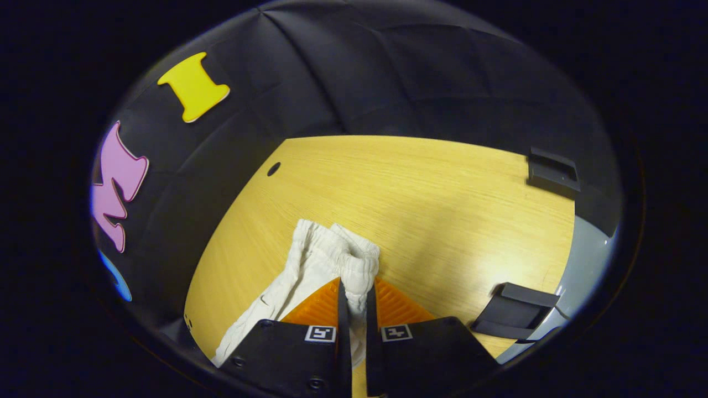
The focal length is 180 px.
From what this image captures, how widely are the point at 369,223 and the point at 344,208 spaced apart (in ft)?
0.177

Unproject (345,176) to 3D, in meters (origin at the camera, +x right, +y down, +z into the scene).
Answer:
(-0.017, -0.054, 0.305)

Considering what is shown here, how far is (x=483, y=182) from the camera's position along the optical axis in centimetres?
17.4

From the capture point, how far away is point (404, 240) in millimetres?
189

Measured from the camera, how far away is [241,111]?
440mm

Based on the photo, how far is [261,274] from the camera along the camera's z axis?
265mm

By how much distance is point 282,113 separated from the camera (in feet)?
1.838

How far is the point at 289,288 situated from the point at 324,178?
8.92 inches

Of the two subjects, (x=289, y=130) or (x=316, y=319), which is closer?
(x=316, y=319)

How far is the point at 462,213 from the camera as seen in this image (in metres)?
0.171

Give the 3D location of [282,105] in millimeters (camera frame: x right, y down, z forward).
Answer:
(-273, -420, 536)

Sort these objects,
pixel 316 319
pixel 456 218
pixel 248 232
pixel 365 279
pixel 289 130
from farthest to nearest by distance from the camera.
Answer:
pixel 289 130 > pixel 248 232 > pixel 456 218 > pixel 365 279 > pixel 316 319

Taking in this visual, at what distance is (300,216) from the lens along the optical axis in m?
0.300

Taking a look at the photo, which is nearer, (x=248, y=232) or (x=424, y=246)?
(x=424, y=246)

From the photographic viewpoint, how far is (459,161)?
0.675 ft

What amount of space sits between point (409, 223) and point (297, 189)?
24.8 cm

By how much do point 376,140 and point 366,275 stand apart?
0.285 metres

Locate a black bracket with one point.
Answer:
(553, 171)
